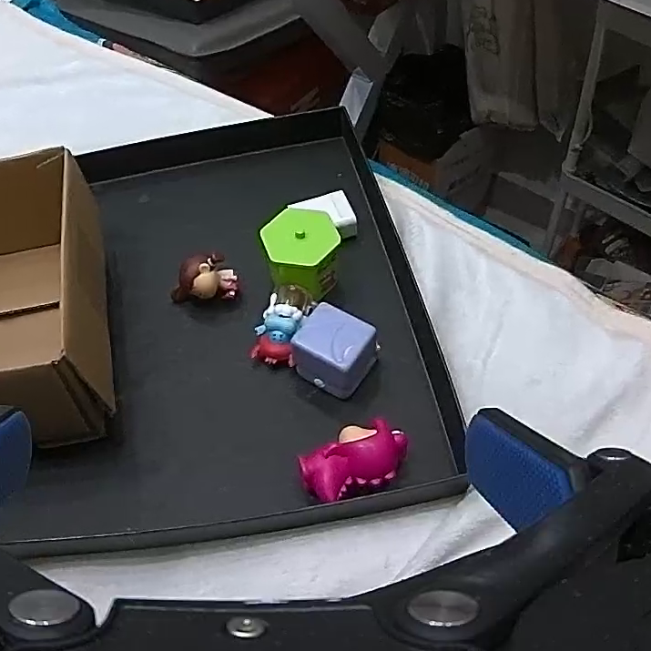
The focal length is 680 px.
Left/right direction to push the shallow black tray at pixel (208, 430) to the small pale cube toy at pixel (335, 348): right.
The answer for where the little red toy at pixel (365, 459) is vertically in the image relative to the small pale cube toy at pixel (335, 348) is down.
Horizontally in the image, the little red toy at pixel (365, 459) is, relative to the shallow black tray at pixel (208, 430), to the right.
